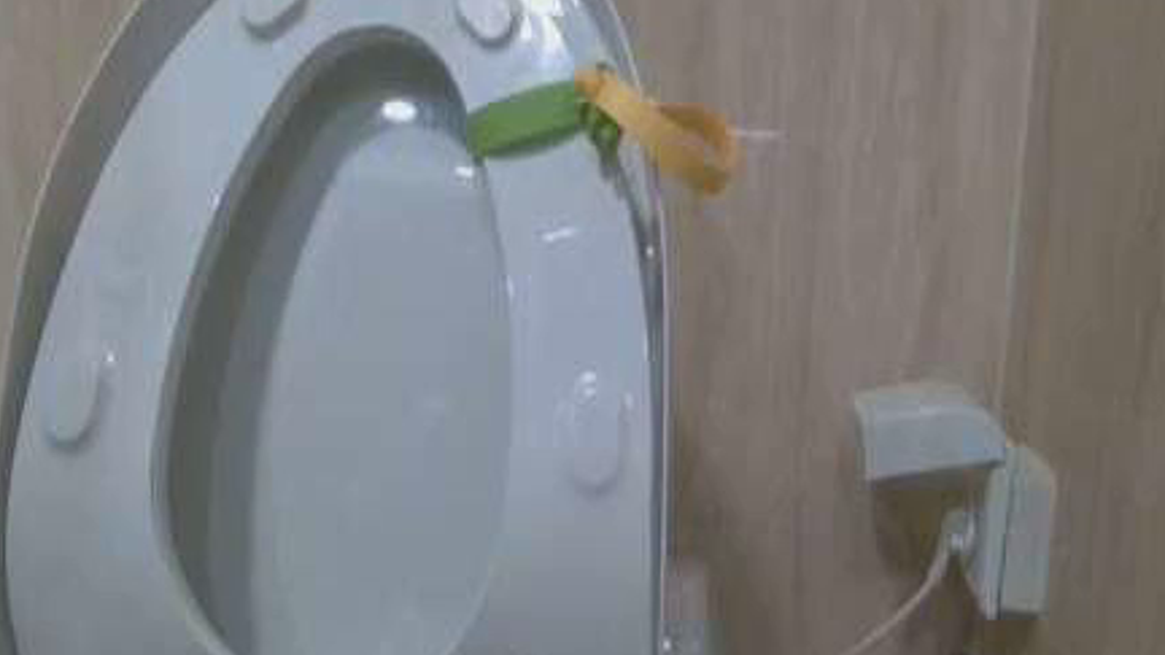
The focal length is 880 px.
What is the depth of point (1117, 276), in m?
0.604
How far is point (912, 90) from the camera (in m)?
0.795
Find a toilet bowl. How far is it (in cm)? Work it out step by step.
Position in the image: (335, 451)
Edges: (3, 427), (665, 464)
Size in pixels = sqrt((665 - 3)^2 + (464 - 427)^2) = 663 px
Physical size ≈ 37.8 cm
Depth = focal length * physical size / size in pixels = 880 * 37.8 / 663 = 50.2 cm
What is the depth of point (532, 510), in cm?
47.9
